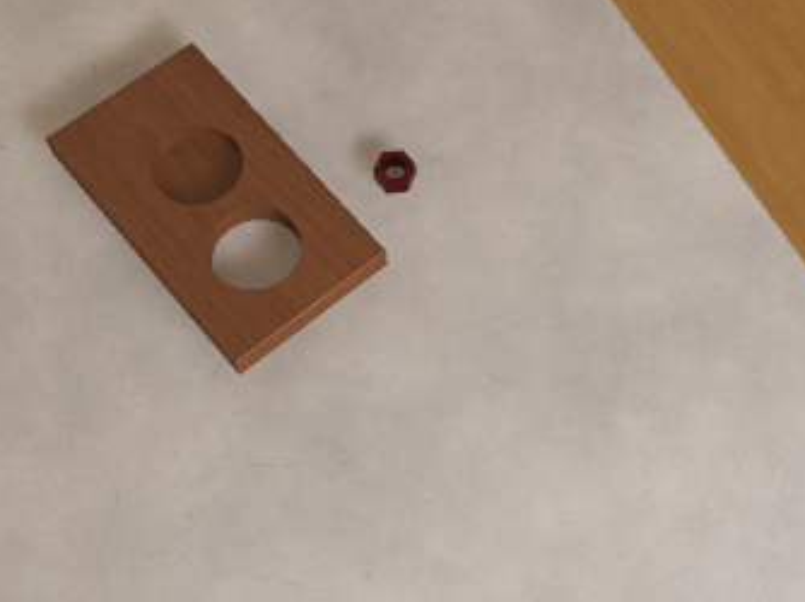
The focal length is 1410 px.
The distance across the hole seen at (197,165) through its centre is 38 mm.
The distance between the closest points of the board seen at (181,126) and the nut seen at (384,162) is 21 mm.
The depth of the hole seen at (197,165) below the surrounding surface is 8 mm.
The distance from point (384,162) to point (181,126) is 87 mm.
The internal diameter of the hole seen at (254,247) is 38 mm.
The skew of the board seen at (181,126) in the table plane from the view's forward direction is 36 deg.
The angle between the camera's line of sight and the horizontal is 66 deg.
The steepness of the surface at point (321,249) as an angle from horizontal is 0 deg.
